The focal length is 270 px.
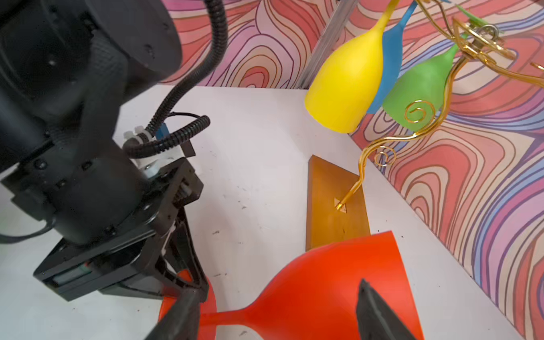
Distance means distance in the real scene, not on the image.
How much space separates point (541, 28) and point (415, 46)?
21.5cm

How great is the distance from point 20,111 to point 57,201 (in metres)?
0.047

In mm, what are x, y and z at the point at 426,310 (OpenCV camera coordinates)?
(258, 217, 464)

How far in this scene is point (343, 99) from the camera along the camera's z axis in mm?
319

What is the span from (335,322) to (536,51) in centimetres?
61.7

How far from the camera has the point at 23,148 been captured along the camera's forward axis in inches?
5.26

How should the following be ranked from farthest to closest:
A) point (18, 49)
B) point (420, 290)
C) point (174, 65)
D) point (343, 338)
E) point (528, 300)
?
point (528, 300) → point (420, 290) → point (343, 338) → point (174, 65) → point (18, 49)

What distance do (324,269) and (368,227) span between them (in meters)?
0.362

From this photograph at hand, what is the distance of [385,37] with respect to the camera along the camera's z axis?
0.373m

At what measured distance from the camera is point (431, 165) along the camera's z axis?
0.632 metres

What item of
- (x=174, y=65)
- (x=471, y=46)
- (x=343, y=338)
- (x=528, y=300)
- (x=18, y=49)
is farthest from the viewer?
(x=528, y=300)

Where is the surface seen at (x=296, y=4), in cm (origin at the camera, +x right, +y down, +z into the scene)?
(6.1, -38.8, 64.2)

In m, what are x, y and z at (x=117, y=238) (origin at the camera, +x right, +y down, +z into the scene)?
(-0.088, 0.036, 0.158)

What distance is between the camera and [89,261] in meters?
0.166

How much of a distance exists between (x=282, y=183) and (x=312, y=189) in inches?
2.23

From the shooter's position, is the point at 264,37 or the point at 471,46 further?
the point at 264,37

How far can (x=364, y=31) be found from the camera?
2.315 ft

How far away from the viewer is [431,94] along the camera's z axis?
0.409m

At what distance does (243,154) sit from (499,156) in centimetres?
51.4

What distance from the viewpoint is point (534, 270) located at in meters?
0.523

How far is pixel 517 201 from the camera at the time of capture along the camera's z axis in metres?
0.526

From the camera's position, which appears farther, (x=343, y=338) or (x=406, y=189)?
(x=406, y=189)

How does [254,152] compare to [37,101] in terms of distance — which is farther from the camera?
[254,152]
